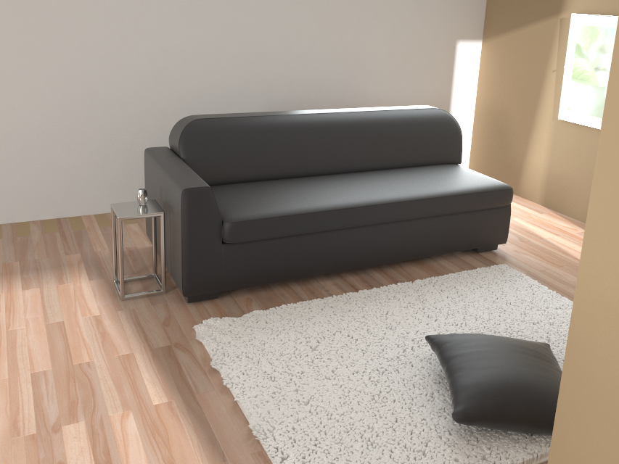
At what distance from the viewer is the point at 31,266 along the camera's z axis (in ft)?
12.5

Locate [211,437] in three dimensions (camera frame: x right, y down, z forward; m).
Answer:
(-0.36, 0.76, 2.49)

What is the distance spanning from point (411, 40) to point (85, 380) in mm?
3826

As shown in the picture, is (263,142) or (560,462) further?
(263,142)

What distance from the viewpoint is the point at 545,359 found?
2746 millimetres

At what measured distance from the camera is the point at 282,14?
4.74 meters

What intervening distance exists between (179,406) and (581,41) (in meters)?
3.85

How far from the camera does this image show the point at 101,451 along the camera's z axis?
7.87 ft

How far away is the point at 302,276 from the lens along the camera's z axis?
12.0 ft

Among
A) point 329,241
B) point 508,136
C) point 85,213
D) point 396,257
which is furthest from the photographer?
point 508,136

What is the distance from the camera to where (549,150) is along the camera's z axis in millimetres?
5113

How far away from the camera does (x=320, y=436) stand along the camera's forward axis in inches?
96.9

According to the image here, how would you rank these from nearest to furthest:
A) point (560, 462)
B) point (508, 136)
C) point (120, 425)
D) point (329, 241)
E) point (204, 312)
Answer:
point (560, 462), point (120, 425), point (204, 312), point (329, 241), point (508, 136)

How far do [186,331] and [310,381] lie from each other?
741mm

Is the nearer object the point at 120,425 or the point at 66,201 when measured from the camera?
the point at 120,425

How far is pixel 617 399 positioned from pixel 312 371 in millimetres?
1657

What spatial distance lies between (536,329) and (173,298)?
189 centimetres

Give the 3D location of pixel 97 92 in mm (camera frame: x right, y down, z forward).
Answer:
(-1469, -967, 4370)

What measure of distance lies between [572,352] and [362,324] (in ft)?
6.13

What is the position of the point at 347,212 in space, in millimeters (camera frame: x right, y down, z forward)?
(218, -110, 3615)

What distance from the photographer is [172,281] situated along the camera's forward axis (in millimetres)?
3692

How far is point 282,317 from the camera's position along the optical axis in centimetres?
328

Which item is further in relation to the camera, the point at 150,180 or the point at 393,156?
the point at 393,156
